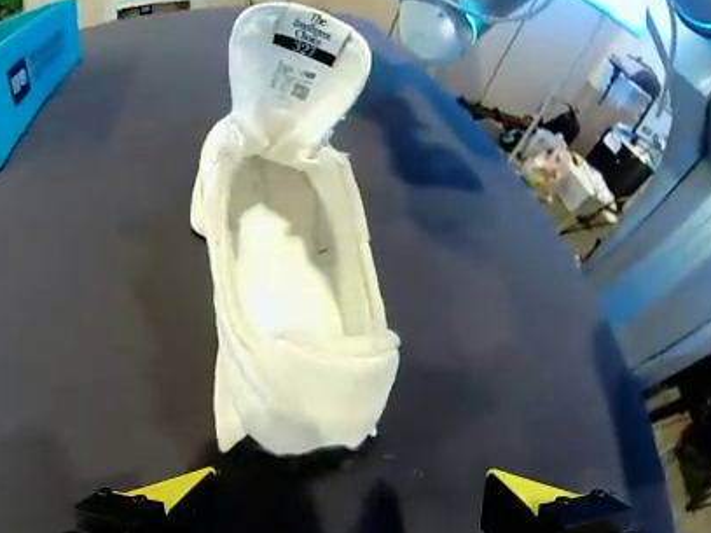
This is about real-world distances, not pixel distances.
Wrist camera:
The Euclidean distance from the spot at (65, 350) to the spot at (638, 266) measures 785 millimetres.
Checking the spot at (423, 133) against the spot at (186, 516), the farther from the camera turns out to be the spot at (423, 133).
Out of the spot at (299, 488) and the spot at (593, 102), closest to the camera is the spot at (299, 488).
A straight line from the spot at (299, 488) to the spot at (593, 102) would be 3022 millimetres long.
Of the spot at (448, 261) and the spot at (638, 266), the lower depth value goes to the spot at (448, 261).
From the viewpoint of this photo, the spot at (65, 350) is 186 millimetres away.
